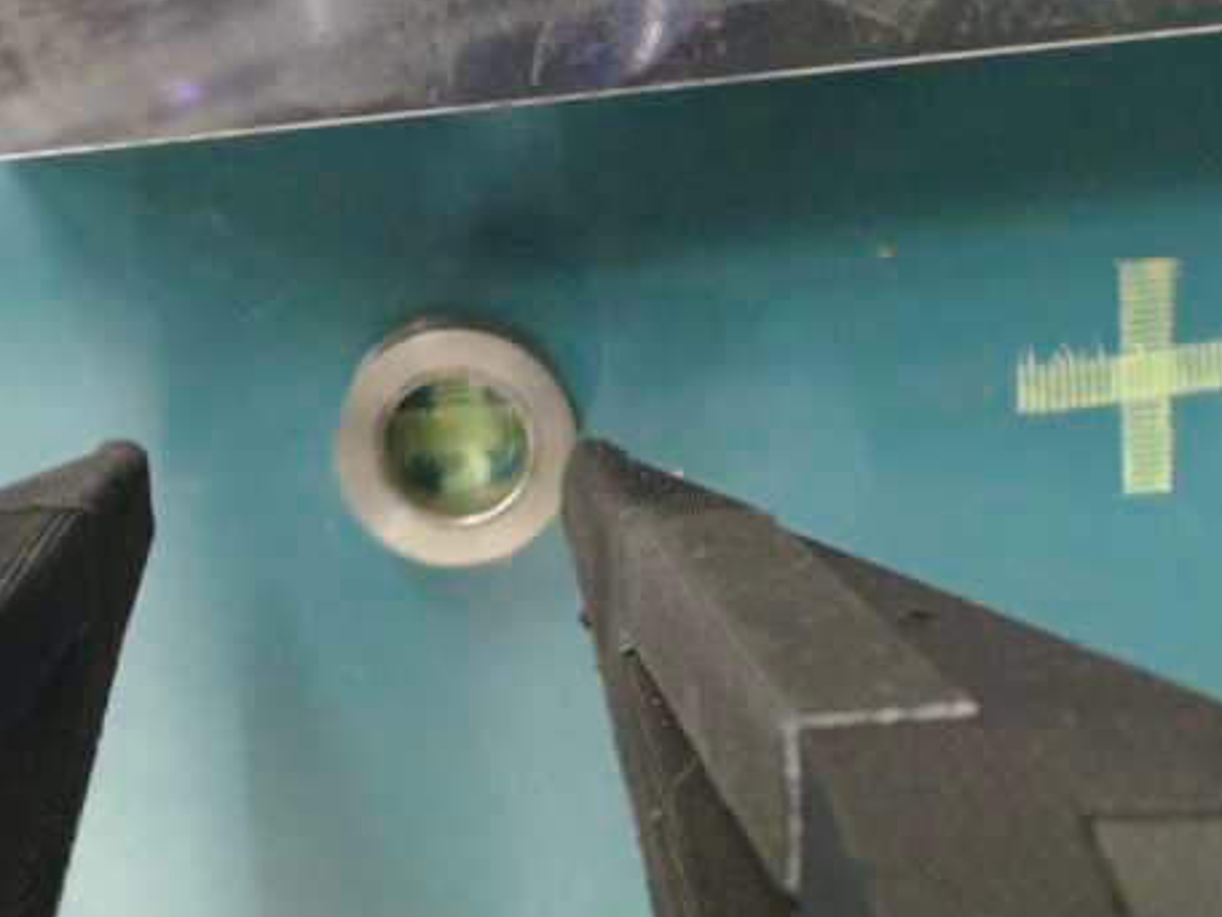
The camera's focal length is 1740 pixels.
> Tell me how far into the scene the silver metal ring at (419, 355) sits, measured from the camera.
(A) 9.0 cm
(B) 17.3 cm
B
